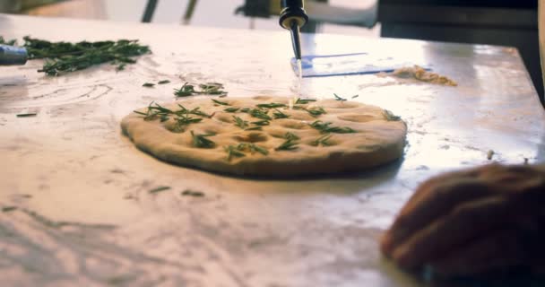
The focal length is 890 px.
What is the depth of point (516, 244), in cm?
61.7
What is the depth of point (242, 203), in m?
0.749
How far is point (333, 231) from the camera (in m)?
0.709
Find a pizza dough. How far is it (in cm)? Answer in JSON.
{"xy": [269, 134], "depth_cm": 86.6}
